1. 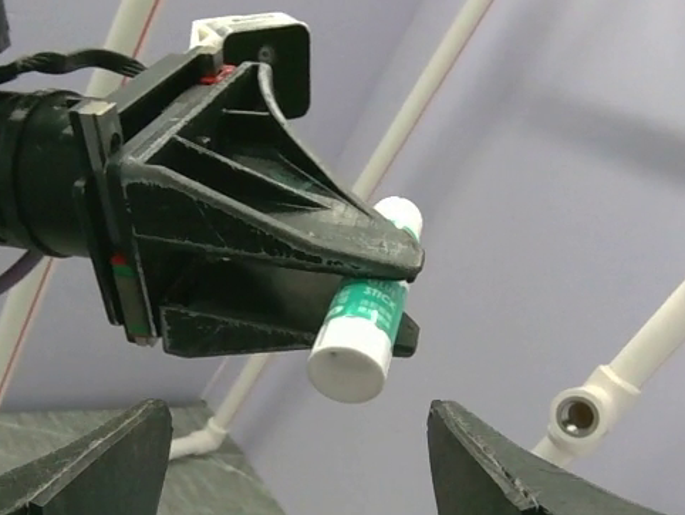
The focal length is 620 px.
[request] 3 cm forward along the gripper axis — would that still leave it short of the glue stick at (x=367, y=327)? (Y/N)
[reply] N
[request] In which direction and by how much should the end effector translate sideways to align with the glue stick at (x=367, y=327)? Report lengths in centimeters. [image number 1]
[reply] 1.7 right
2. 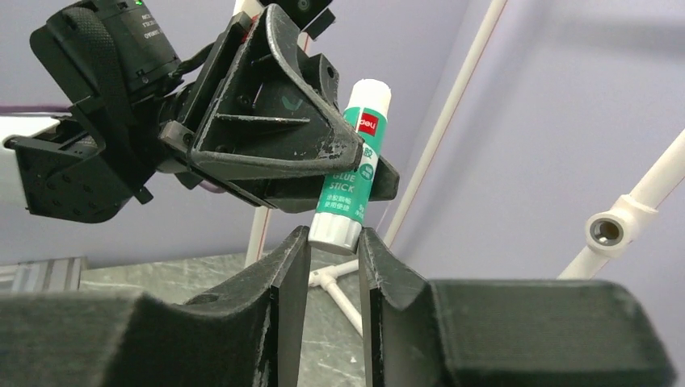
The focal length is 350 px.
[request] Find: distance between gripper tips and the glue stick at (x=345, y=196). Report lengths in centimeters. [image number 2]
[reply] 2.4
